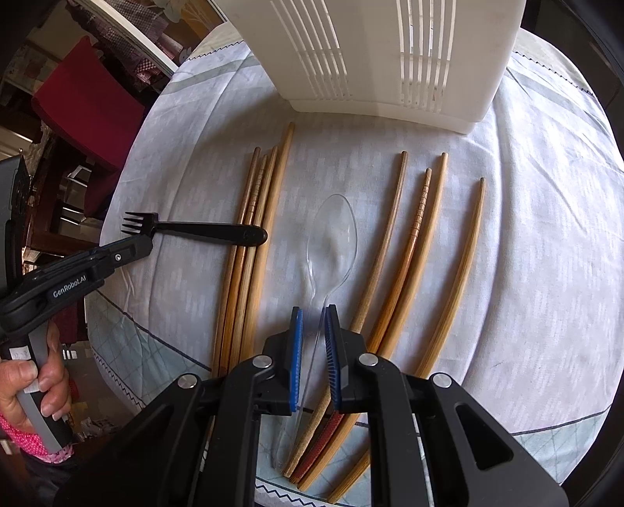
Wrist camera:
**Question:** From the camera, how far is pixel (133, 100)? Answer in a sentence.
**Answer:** Relative to the camera, pixel (133, 100) sits at a depth of 70.8 cm.

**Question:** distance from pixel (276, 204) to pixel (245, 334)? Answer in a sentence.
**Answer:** The direct distance between pixel (276, 204) and pixel (245, 334) works out to 8.2 cm.

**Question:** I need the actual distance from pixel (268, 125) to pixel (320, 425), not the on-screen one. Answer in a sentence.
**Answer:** The distance from pixel (268, 125) to pixel (320, 425) is 20.8 cm.

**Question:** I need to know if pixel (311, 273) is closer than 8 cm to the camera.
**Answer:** No

